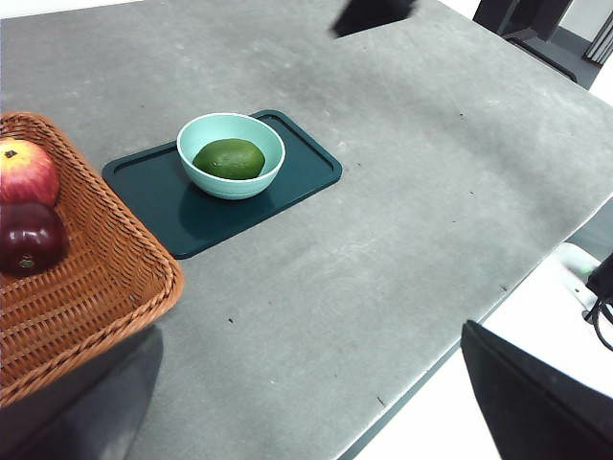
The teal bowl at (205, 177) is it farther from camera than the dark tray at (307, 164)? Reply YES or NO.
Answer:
NO
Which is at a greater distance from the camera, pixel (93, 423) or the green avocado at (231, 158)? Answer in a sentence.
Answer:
The green avocado at (231, 158) is further away.
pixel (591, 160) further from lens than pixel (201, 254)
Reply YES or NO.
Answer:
YES
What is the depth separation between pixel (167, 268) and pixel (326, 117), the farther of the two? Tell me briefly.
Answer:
0.303 m more distance.
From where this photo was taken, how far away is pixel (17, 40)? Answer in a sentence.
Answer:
Pixel (17, 40) sits about 0.640 m away.
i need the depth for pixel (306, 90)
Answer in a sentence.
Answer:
Pixel (306, 90) sits about 0.708 m away.
